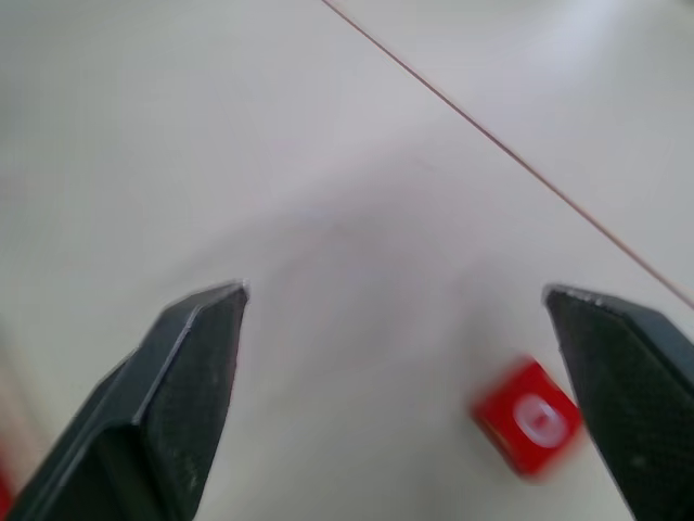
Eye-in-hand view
**Question:** Range to pixel [418, 74]?
**Answer:** ~236mm

**Question:** Which of these two is further from the camera: pixel [599, 372], pixel [398, 41]?
**Answer:** Pixel [398, 41]

**Question:** Order pixel [435, 97] and pixel [589, 418] by distance to the camera: which is closest?
**Answer:** Pixel [589, 418]

**Question:** Camera-to-pixel [169, 346] range?
**Answer:** ~67mm

**Question:** From this vantage point, how far off is pixel [632, 474]?
**Answer:** ~71mm

